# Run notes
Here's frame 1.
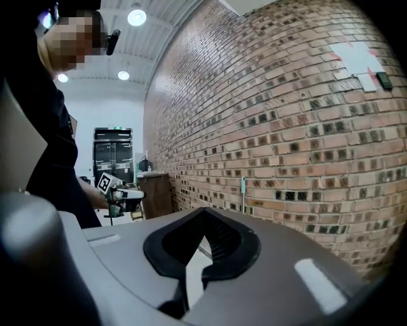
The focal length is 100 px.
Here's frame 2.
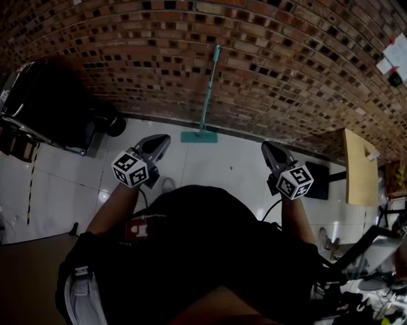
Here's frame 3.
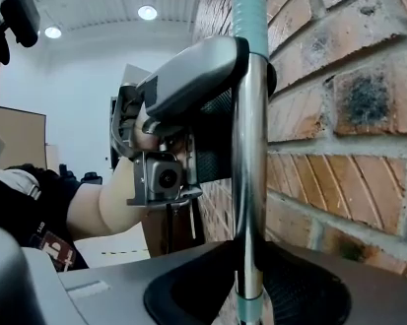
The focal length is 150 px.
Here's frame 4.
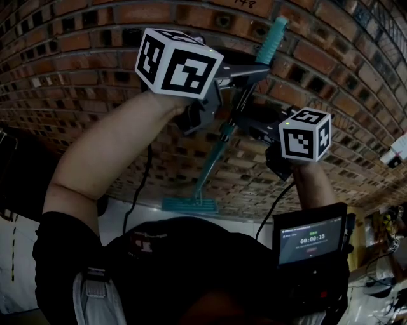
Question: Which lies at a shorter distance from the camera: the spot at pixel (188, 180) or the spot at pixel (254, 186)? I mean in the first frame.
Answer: Pretty sure it's the spot at pixel (254, 186).

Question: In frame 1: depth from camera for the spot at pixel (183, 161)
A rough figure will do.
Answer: 1153mm, roughly.

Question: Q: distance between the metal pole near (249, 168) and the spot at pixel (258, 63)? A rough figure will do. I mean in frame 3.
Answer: approx 67mm

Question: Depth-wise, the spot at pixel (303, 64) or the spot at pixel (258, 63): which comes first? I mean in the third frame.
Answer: I'd say the spot at pixel (258, 63).

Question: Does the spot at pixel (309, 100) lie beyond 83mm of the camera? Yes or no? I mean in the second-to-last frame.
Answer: yes

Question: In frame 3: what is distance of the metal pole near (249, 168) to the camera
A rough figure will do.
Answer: Looks like 86mm.

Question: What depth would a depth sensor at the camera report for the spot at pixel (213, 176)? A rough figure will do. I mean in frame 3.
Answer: Around 151mm.

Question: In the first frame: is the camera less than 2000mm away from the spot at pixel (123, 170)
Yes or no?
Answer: no

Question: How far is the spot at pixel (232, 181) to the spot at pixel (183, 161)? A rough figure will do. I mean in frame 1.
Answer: They're about 688mm apart.

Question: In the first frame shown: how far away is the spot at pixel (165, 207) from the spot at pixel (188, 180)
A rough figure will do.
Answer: Around 579mm, point to point.

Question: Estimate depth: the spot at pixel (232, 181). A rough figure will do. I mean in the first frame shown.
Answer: The spot at pixel (232, 181) sits about 651mm away.

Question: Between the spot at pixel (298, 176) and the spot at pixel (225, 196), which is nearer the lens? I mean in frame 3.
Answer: The spot at pixel (298, 176) is nearer the lens.

